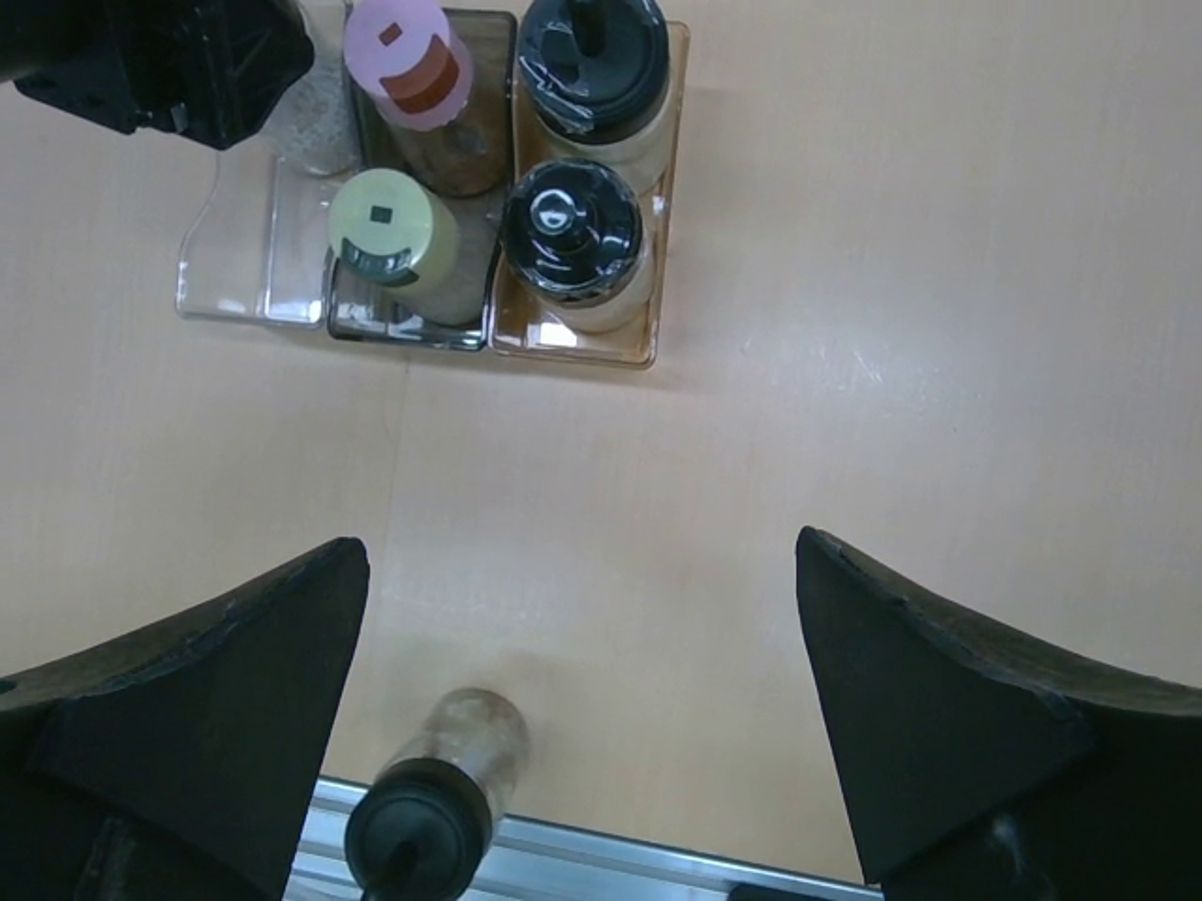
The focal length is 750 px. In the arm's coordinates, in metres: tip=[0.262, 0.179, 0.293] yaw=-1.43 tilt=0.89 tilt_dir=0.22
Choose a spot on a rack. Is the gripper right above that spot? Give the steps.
Rack: at (245, 263)
Where the gripper would land: (643, 497)
Offset right in the picture ~ -0.228 m
Offset up in the picture ~ 0.137 m
Picture right, in the arm's axes = (cos(yaw), sin(yaw)) = (cos(-1.43), sin(-1.43)) = (0.140, -0.990)
Picture up, in the arm's axes = (-sin(yaw), cos(yaw)) = (0.990, 0.140)
Move = offset right * picture right + offset up * picture up = -0.228 * (0.140, -0.990) + 0.137 * (0.990, 0.140) = (0.104, 0.245) m
Target = tip + move = (0.262, 0.179) + (0.104, 0.245) = (0.366, 0.424) m
Length of the move = sqrt(0.104**2 + 0.245**2) = 0.266 m
Lined up (within 0.02 m)? 0.266 >= 0.02, so no
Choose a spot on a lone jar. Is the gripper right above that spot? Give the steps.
Lone jar: at (431, 808)
Where the gripper would land: (643, 497)
Offset right in the picture ~ -0.089 m
Offset up in the picture ~ -0.130 m
Picture right, in the arm's axes = (cos(yaw), sin(yaw)) = (cos(-1.43), sin(-1.43)) = (0.140, -0.990)
Picture up, in the arm's axes = (-sin(yaw), cos(yaw)) = (0.990, 0.140)
Move = offset right * picture right + offset up * picture up = -0.089 * (0.140, -0.990) + (-0.130) * (0.990, 0.140) = (-0.141, 0.070) m
Target = tip + move = (0.262, 0.179) + (-0.141, 0.070) = (0.121, 0.249) m
Length of the move = sqrt((-0.141)**2 + 0.070**2) = 0.157 m
Lined up (within 0.02 m)? 0.157 >= 0.02, so no
